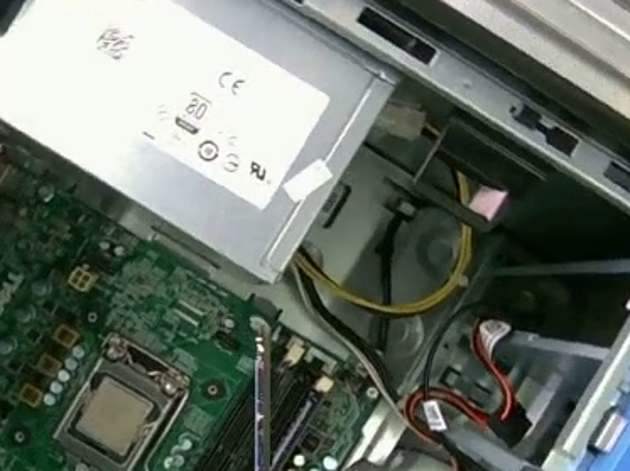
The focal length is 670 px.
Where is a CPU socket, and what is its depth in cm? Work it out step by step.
Position in the image: (132, 397)
Edges: (88, 462), (155, 357)
Size in the image = √((155 − 88)² + (462 − 357)²) = 125 px
Physical size ≈ 6.6 cm
Distance = focal length × physical size ÷ size in the image = 670 × 6.6 ÷ 125 = 35.4 cm
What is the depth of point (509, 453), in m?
0.239
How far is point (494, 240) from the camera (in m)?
0.367
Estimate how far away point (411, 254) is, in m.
0.371
